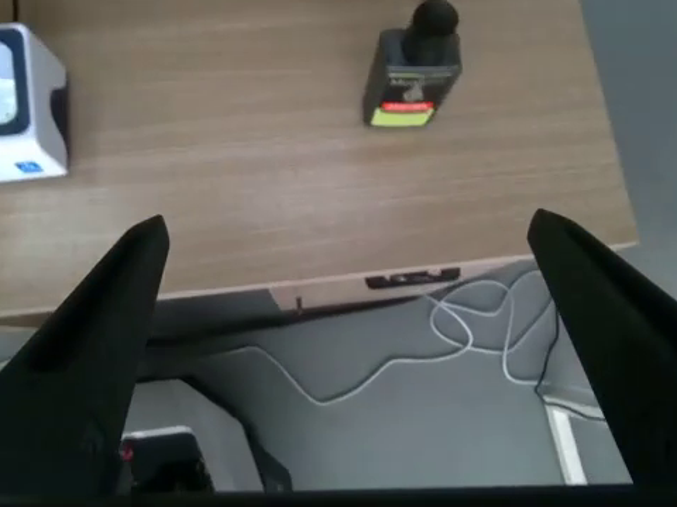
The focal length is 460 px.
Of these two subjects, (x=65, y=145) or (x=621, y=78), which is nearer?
(x=65, y=145)

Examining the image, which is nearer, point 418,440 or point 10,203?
point 10,203

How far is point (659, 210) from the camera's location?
4.277 feet

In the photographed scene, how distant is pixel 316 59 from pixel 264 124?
0.086 meters

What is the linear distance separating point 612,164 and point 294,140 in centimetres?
31.7

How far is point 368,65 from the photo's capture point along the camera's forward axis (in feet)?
1.496

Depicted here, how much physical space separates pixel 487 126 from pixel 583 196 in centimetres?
11.5

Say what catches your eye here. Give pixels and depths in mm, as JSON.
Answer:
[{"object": "checkout counter", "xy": [255, 183], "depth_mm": 419}]

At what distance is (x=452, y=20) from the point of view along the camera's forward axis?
0.317 m

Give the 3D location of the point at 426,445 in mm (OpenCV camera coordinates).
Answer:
(210, 463, 1116)

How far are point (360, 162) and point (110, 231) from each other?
235 mm

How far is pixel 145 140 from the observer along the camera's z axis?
41.4 cm

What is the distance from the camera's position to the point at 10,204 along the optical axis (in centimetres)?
38.8

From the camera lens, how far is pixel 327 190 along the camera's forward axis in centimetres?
42.6

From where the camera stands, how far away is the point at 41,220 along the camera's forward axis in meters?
0.389

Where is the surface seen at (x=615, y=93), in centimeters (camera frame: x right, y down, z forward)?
(78.6, -45.6, 134.9)

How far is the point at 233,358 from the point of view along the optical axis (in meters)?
1.087

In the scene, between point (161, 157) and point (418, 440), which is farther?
point (418, 440)
